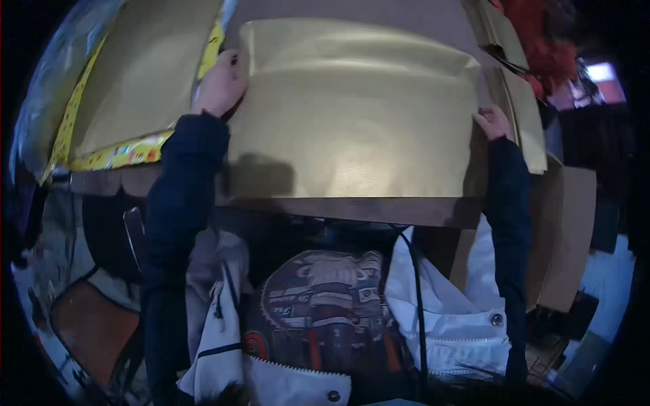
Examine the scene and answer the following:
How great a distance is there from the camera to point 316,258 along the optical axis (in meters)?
0.281

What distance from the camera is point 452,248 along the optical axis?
0.511 meters

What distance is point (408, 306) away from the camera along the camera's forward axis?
0.567ft

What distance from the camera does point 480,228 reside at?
0.933ft

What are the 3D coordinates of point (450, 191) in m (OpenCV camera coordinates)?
(0.235, -0.024, 0.338)

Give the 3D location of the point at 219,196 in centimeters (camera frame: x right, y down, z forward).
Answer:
(-17.2, -1.2, 31.1)

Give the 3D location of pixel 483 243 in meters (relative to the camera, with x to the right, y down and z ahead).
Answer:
(0.256, 0.064, 0.259)

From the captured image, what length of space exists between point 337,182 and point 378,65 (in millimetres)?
236

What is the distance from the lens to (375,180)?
33.3 centimetres

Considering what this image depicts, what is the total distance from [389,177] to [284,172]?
6.74 inches

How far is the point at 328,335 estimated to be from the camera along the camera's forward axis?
16.0 centimetres

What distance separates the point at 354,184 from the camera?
1.084ft

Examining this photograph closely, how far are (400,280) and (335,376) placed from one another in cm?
13.2

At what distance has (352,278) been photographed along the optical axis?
0.214 meters

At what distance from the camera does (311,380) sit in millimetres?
123
